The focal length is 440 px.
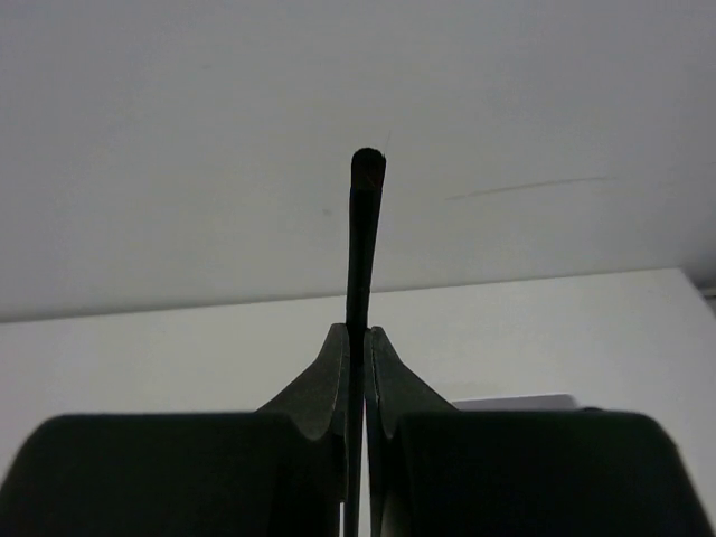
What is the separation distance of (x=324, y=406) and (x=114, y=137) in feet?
1.485

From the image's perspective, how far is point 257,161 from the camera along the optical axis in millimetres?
448

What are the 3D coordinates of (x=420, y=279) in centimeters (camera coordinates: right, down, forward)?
(6.8, 0.7, 55.6)

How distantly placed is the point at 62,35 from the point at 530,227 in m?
0.488

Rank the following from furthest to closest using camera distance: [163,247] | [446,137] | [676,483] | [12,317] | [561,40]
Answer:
1. [12,317]
2. [163,247]
3. [446,137]
4. [561,40]
5. [676,483]

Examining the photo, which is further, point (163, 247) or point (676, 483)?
point (163, 247)

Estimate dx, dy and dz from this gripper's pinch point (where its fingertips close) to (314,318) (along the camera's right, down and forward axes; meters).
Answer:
(-0.061, 0.034, 0.404)

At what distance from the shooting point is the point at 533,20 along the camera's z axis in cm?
36.0

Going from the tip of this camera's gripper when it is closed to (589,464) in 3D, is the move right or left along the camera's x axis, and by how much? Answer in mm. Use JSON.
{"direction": "right", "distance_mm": 19}

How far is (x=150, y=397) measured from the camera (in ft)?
1.631

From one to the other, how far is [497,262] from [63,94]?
1.592 ft

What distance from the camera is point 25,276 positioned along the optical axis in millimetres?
565

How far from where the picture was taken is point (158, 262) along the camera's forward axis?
0.543 m

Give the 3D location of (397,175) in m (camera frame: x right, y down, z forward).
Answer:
(0.033, -0.103, 0.457)

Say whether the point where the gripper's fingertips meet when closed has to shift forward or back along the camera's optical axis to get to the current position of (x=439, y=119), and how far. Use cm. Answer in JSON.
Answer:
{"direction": "forward", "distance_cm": 26.8}

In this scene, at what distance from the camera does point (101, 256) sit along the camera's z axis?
1.763ft

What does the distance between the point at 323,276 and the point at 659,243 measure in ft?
1.325

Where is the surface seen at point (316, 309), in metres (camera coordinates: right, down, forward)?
(-0.064, 0.045, 0.563)

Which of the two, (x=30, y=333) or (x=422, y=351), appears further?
(x=30, y=333)

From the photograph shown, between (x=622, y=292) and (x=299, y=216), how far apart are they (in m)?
0.395

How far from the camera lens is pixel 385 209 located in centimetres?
48.5

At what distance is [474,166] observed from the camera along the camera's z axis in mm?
449

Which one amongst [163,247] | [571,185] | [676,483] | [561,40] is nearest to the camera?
[676,483]

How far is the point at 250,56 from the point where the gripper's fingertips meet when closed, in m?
0.328

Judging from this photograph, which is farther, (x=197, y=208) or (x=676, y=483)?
(x=197, y=208)

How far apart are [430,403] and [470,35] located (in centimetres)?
36.9

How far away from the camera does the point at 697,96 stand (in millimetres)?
400
